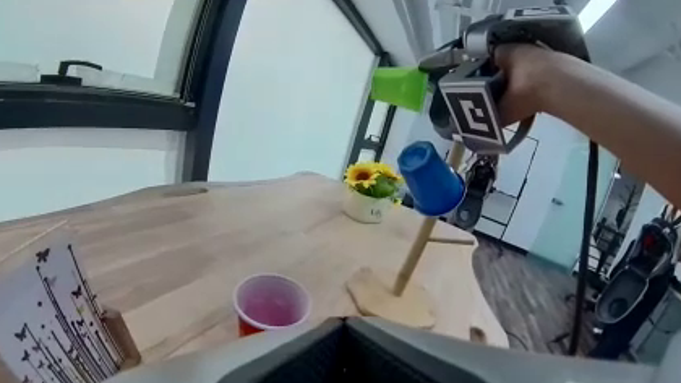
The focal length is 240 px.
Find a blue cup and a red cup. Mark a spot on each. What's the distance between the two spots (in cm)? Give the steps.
Blue cup: at (435, 187), depth ≈ 27.1 cm
Red cup: at (269, 301), depth ≈ 24.6 cm
Difference across the image ≈ 22.2 cm
Depth difference = 27.1 - 24.6 = 2.5 cm
Straight-line distance = √(difference across the image² + depth difference²) = √(22.2² + 2.5²) = 22.3 cm
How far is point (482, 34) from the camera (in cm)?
17.2
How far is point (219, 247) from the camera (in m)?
0.387
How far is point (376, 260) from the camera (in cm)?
50.4
